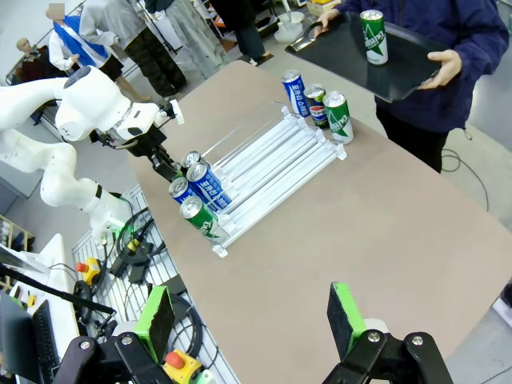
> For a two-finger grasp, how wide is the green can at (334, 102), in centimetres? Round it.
I'd estimate 5 centimetres.
